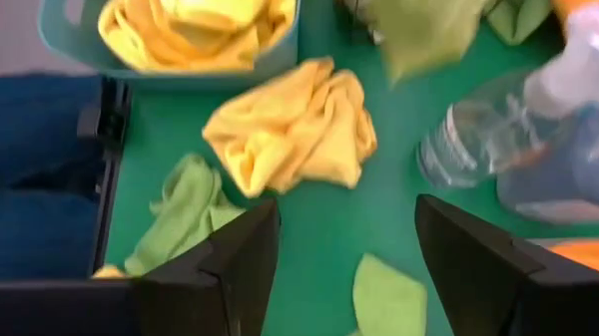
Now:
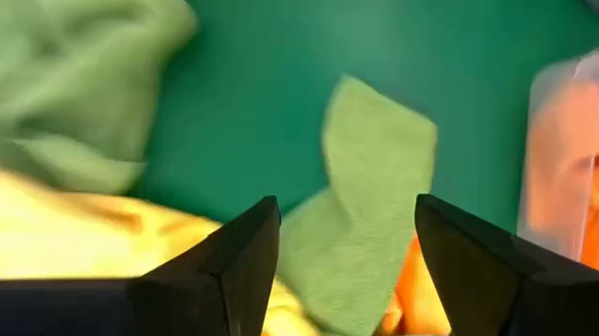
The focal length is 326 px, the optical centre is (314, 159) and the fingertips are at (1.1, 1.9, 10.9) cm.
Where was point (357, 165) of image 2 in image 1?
[375, 313]
